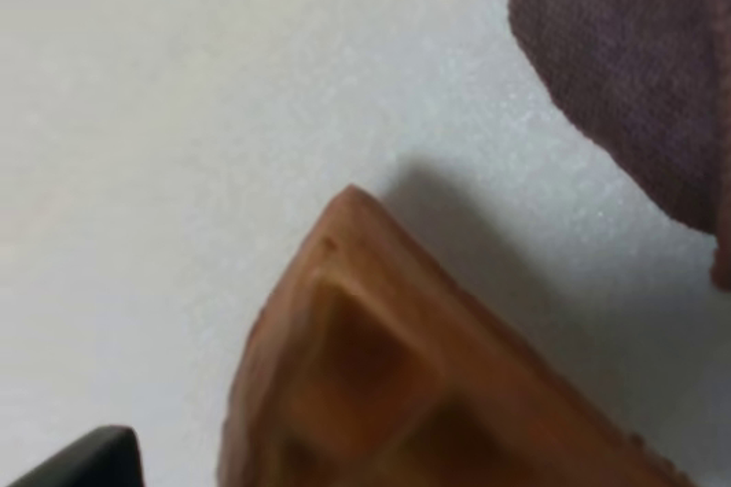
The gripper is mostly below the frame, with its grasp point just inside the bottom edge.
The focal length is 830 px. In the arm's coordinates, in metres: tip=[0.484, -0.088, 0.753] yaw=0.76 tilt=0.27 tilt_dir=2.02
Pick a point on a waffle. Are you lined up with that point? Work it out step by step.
Waffle: pixel (412, 450)
Where the gripper would land: (470, 480)
Gap right in the image ≈ -0.009 m
Gap up in the image ≈ 0.006 m
Image right, in the arm's axes = (cos(yaw), sin(yaw)) = (cos(0.76), sin(0.76)) = (0.725, 0.689)
Image up, in the arm's axes = (-sin(yaw), cos(yaw)) = (-0.689, 0.725)
Move = gap right × image right + gap up × image up = -0.009 × (0.725, 0.689) + 0.006 × (-0.689, 0.725) = (-0.011, -0.002) m
Goal = tip + move = (0.484, -0.088) + (-0.011, -0.002) = (0.473, -0.090) m
Length of the move = √((-0.011)² + (-0.002)²) = 0.011 m
Lined up (within 0.02 m)? 0.011 < 0.02, so yes
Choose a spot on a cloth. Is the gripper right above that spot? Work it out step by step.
Cloth: pixel (727, 69)
Where the gripper would land: (470, 480)
Gap right in the image ≈ 0.031 m
Gap up in the image ≈ 0.059 m
Image right, in the arm's axes = (cos(yaw), sin(yaw)) = (cos(0.76), sin(0.76)) = (0.725, 0.689)
Image up, in the arm's axes = (-sin(yaw), cos(yaw)) = (-0.689, 0.725)
Move = gap right × image right + gap up × image up = 0.031 × (0.725, 0.689) + 0.059 × (-0.689, 0.725) = (-0.018, 0.064) m
Goal = tip + move = (0.484, -0.088) + (-0.018, 0.064) = (0.466, -0.024) m
Length of the move = √((-0.018)² + 0.064²) = 0.066 m
Lined up (within 0.02 m)? 0.066 ≥ 0.02, so no
